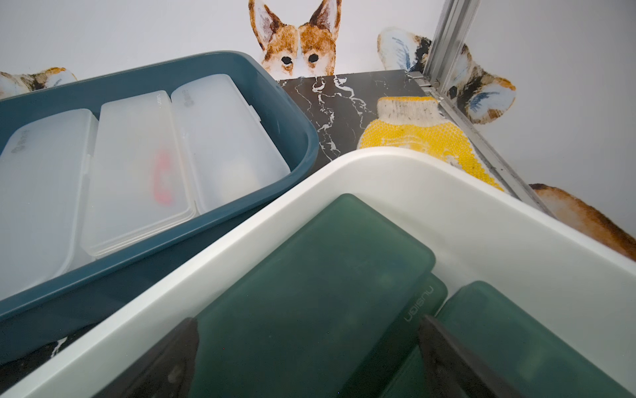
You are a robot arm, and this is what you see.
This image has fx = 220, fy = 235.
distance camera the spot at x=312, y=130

Around 16.2 cm.

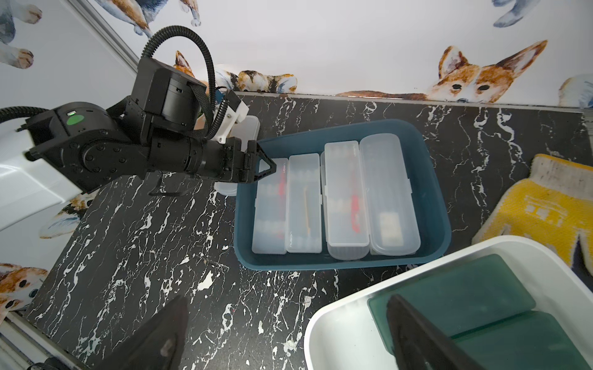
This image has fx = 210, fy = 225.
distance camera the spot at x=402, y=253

Around 33.0 cm.

